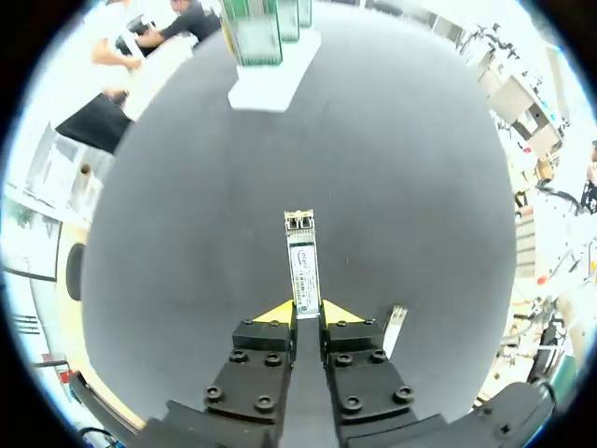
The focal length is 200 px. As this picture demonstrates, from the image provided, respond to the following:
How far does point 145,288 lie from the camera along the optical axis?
15.9cm

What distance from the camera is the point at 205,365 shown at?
0.470 ft

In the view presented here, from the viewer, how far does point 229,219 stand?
0.578ft

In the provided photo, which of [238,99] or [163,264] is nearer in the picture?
[163,264]

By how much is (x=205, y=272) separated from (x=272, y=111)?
0.633ft

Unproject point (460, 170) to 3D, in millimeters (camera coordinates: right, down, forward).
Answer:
(198, -75, 190)

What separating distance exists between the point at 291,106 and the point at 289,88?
3.4cm

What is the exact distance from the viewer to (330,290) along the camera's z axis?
163mm

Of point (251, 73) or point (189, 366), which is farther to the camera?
point (251, 73)

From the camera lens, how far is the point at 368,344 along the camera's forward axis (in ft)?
0.229

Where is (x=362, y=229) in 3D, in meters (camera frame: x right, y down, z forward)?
(0.050, 0.001, 0.174)

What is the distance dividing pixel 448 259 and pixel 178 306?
284 millimetres

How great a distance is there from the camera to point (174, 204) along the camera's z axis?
0.589ft

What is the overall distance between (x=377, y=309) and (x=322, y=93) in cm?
25.4

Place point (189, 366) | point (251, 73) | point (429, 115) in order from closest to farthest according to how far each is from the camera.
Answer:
point (189, 366), point (251, 73), point (429, 115)

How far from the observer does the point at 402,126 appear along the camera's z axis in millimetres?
200

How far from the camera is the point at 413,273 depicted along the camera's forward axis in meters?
0.165

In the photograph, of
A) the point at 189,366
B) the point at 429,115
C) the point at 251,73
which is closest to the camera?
the point at 189,366

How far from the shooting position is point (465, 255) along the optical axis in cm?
16.8

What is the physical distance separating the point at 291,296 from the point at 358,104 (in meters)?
0.233

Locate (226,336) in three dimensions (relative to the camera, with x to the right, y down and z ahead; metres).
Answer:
(-0.076, 0.101, 0.152)

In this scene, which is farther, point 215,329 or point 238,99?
point 238,99

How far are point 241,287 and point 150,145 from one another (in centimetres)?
24.6
